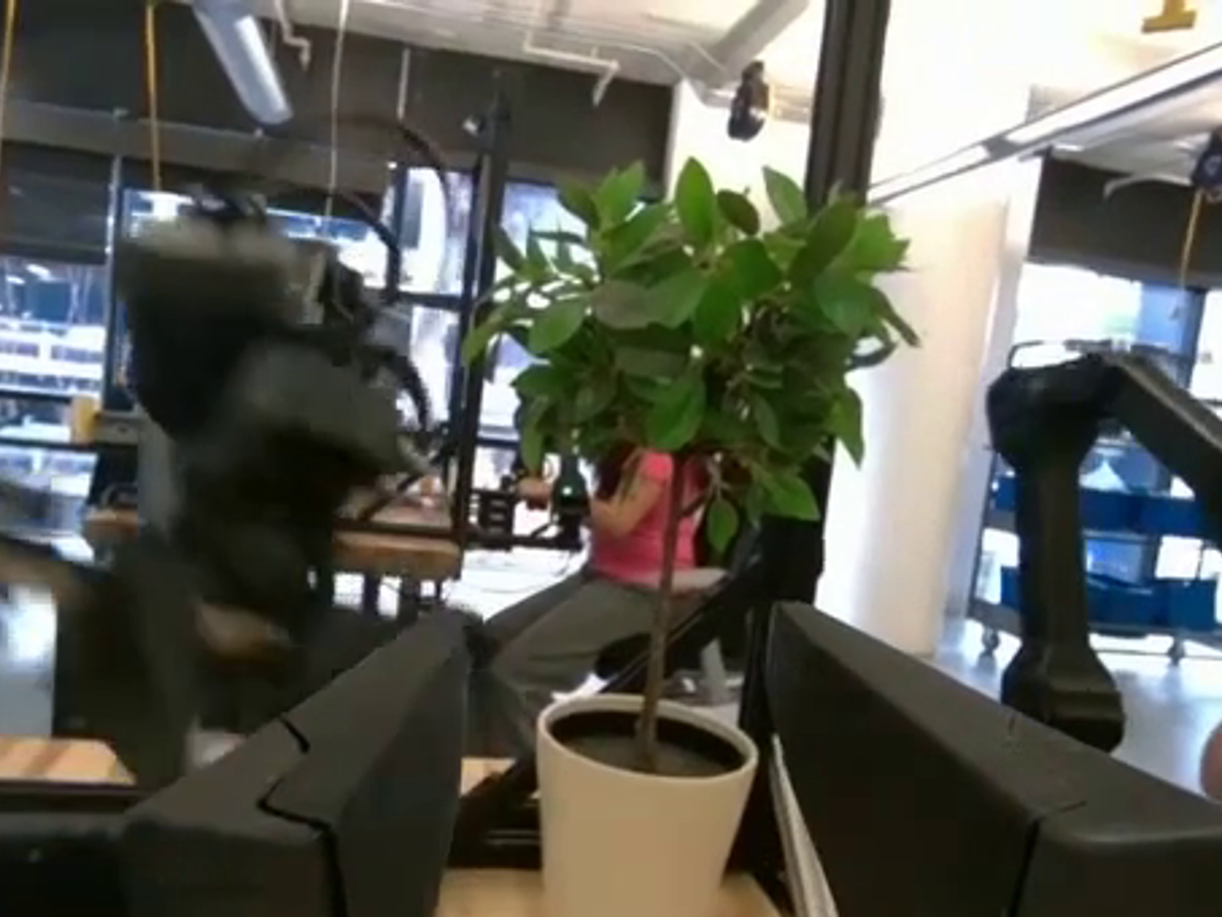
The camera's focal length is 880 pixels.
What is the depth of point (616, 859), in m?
0.50
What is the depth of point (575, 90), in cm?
442.1
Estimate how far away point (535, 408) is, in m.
0.49
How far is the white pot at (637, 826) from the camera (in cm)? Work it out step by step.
True size ≈ 11.4 cm
Edges: (543, 833), (735, 833)
Size in the image = 735 - 543 = 192 px
Distance = focal length · true size / size in the image = 880 · 11.4 / 192 = 52.2 cm
